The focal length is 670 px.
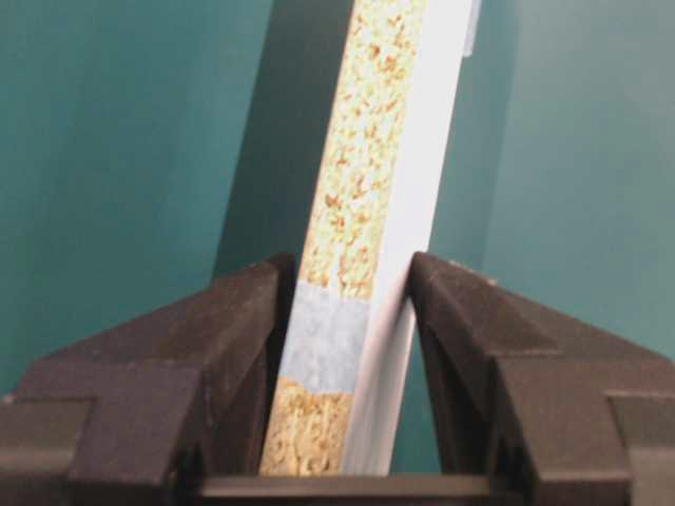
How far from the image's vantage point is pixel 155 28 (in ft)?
0.753

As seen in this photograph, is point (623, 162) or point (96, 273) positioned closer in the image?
point (623, 162)

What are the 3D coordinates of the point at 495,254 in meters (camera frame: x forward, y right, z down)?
(0.186, 0.047, 0.002)

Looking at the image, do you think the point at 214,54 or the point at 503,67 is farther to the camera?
the point at 214,54

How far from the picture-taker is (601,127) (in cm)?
18.4

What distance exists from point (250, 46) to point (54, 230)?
0.090 m

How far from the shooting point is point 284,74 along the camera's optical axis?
0.213 m

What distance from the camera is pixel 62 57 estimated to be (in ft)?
0.782

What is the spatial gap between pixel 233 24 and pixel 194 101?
0.094ft

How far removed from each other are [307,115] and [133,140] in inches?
2.40

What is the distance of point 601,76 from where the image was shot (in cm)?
18.7

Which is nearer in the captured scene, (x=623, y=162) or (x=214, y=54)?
(x=623, y=162)

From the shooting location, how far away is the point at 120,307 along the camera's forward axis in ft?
0.705

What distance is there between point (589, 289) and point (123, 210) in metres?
0.145

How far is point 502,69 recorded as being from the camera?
0.195 metres

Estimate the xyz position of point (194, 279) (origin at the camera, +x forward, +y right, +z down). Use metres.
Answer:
(0.210, -0.041, 0.010)

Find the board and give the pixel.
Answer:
(385,159)

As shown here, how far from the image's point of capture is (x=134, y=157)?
223 mm
